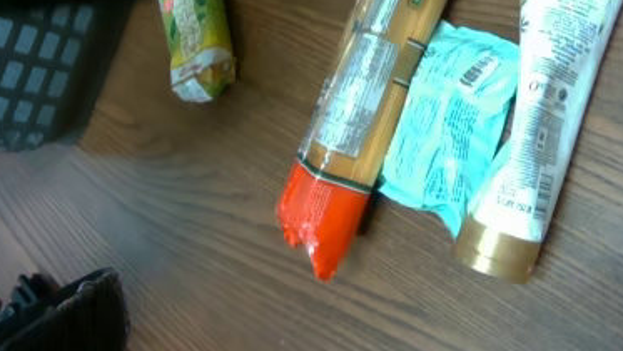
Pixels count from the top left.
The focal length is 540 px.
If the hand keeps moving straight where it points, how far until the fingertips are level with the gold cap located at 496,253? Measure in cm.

16.9 centimeters

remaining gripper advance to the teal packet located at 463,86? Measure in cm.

25.0 centimeters

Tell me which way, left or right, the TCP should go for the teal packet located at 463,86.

right

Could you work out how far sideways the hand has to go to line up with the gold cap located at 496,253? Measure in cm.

right 6.1 centimeters

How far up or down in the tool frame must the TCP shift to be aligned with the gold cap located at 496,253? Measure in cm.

down 13.2 centimeters

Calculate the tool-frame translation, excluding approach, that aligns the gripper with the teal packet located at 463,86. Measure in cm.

right 4.8 centimeters; down 6.5 centimeters

